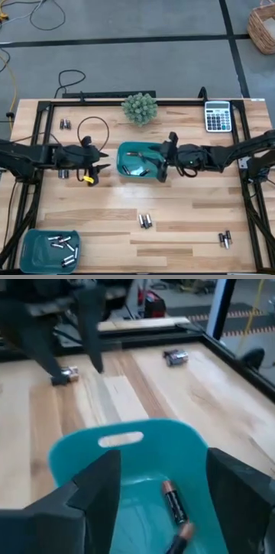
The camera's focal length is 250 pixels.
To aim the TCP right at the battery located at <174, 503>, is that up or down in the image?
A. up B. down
B.
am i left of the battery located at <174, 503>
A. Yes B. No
A.
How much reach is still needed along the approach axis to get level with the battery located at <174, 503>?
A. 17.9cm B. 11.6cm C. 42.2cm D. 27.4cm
B.
